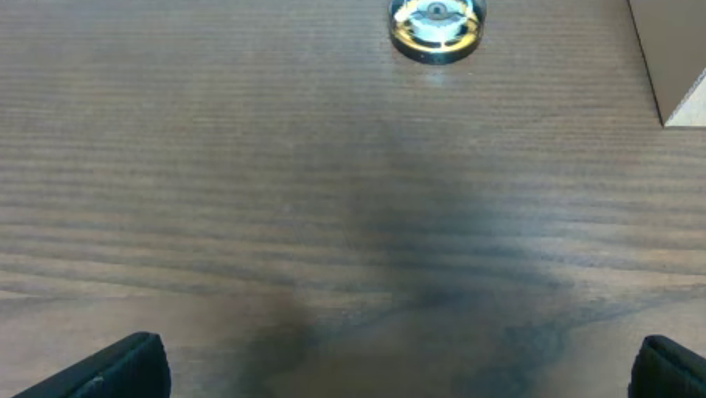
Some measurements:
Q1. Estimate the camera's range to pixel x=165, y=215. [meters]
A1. Approximately 0.213 metres

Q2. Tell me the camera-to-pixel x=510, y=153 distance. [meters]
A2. Approximately 0.211 metres

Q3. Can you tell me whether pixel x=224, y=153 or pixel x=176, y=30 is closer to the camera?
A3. Pixel x=224, y=153

